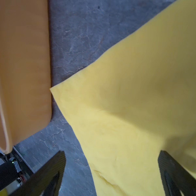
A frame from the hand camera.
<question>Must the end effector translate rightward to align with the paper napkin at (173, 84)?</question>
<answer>Yes</answer>
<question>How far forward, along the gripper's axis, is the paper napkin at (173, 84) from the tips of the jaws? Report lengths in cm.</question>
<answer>Approximately 1.8 cm</answer>
